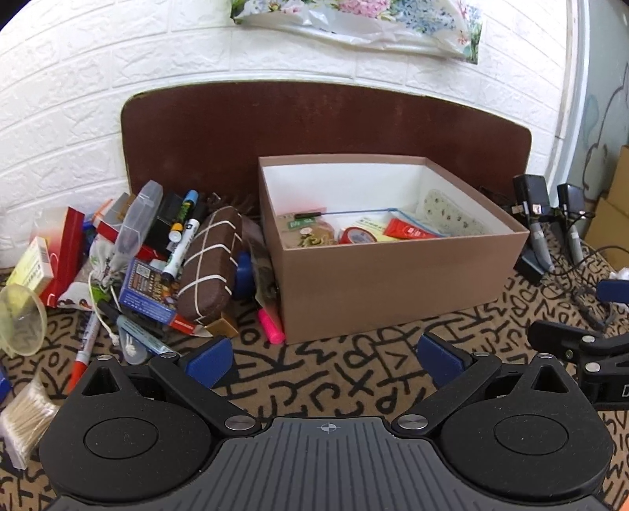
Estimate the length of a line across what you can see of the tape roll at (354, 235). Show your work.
Actual size ≈ 4.2 cm
Opposite edges: (341, 235), (373, 235)
Apparent size = 373 − 341 = 32 px
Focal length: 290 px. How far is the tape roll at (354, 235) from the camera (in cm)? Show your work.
Depth = focal length × actual size / apparent size = 290 × 4.2 / 32 = 38.1 cm
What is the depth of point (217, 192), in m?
0.43
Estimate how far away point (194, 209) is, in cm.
35.4
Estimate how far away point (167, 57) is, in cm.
30.2
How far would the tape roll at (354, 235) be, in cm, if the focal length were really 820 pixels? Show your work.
Depth = focal length × actual size / apparent size = 820 × 4.2 / 32 = 107.6 cm
